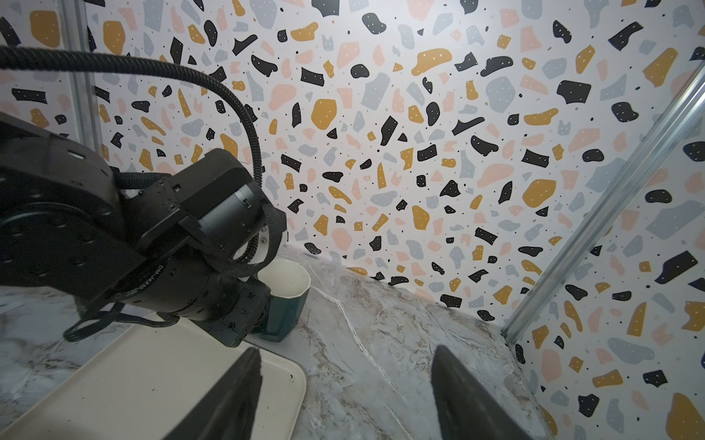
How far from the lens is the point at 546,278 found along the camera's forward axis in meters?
0.59

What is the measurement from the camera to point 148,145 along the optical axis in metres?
0.65

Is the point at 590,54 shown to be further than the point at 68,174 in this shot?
Yes

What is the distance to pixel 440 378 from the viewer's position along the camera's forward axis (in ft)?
0.28

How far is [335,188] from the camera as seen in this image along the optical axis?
0.62 m

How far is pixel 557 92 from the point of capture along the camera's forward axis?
0.48m

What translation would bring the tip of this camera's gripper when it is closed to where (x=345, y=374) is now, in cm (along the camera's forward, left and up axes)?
(31.8, 0.2, -19.5)

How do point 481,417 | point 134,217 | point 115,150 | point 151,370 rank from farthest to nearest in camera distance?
point 115,150
point 151,370
point 134,217
point 481,417

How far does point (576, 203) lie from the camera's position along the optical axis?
0.54m

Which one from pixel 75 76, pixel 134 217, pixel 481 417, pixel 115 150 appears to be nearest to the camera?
pixel 481 417

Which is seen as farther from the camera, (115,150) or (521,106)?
(115,150)

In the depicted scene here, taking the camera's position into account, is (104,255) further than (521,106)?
No

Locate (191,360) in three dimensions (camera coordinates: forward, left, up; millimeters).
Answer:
(356, 225, -193)

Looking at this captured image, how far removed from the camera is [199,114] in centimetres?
60.2

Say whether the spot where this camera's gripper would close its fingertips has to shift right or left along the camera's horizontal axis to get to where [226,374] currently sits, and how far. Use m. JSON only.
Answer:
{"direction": "left", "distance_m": 0.037}

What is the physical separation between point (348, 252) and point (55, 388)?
1.729ft

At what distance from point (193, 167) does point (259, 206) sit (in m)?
0.06

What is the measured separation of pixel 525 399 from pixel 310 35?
80.6 centimetres

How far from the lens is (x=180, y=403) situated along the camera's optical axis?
1.024 feet

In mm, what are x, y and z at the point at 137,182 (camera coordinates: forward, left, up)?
(178, 152, 24)

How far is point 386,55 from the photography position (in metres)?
0.50

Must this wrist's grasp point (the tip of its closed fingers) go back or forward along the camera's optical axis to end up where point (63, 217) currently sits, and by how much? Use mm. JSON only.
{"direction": "forward", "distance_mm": 24}

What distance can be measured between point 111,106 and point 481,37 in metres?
0.87

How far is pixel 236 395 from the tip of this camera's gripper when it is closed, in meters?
0.04

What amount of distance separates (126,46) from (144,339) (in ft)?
2.00

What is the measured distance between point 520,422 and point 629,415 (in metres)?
0.16

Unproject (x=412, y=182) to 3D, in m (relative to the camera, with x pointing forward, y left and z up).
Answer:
(0.583, -0.155, 0.077)
